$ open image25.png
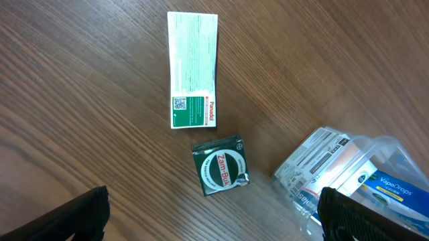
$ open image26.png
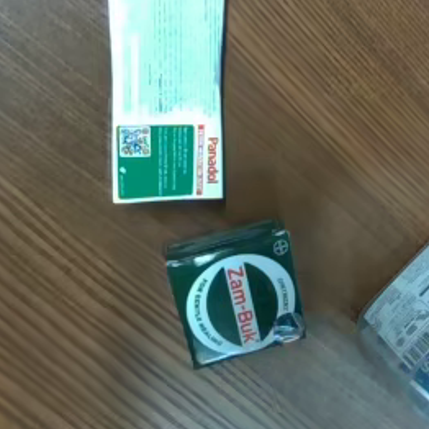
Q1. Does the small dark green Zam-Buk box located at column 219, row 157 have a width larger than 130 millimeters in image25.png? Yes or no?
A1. No

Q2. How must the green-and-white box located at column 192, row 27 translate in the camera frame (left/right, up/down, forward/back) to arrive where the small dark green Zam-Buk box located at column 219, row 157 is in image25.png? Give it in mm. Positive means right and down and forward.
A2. (+28, +138, +39)

